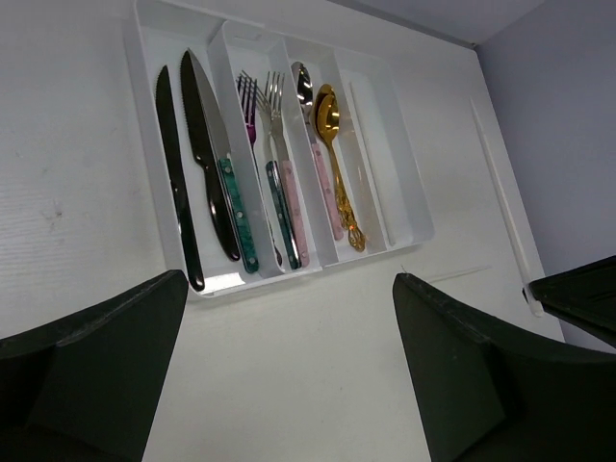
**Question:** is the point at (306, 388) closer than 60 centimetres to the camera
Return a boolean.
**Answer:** True

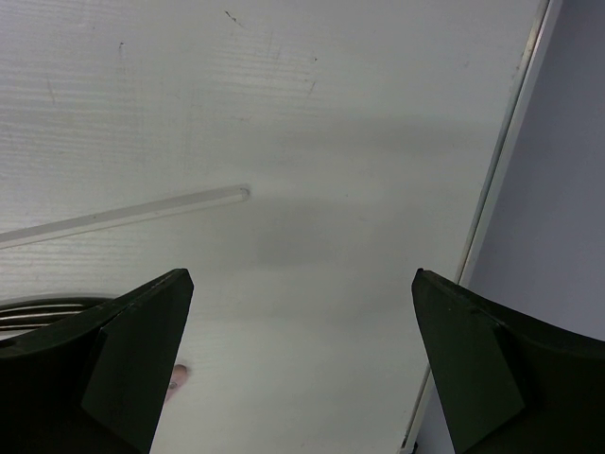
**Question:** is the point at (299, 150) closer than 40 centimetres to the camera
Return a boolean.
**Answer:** True

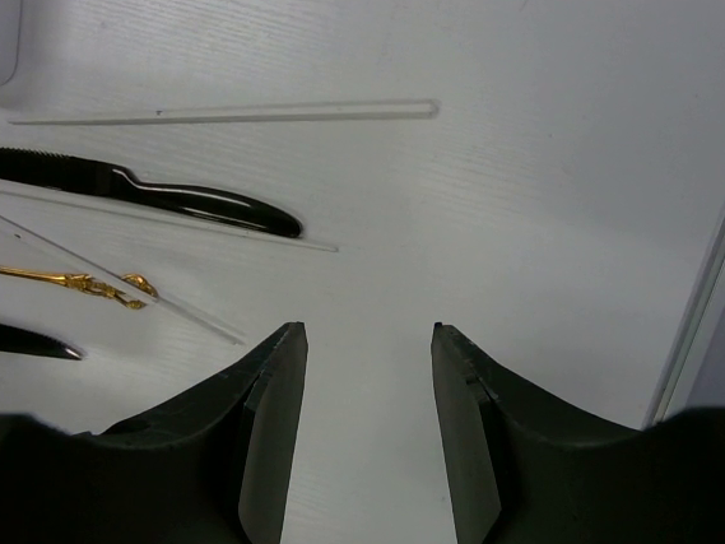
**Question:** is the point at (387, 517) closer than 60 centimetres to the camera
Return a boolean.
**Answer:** True

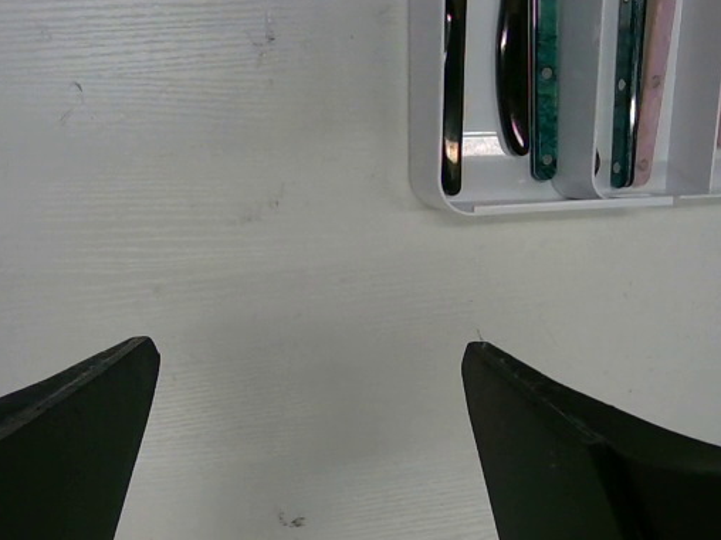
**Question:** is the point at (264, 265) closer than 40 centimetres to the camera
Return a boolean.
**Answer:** True

